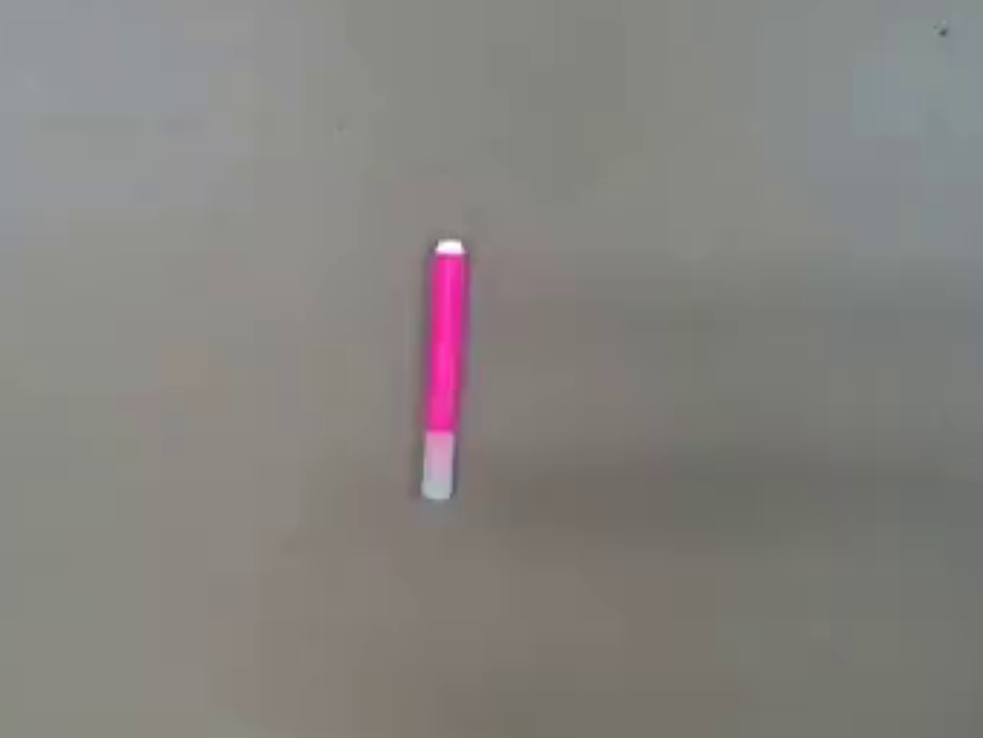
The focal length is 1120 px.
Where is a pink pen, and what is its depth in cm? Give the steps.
Position in the image: (451, 258)
Endpoints: (440, 500), (451, 241)
Span in pixels = sqrt((451 - 440)^2 + (500 - 241)^2) = 259 px
Real span: about 13.5 cm
Depth = focal length * real span / span in pixels = 1120 * 13.5 / 259 = 58.4 cm
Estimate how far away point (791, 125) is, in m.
0.556
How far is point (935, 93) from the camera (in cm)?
55.3
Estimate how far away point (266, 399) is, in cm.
58.8
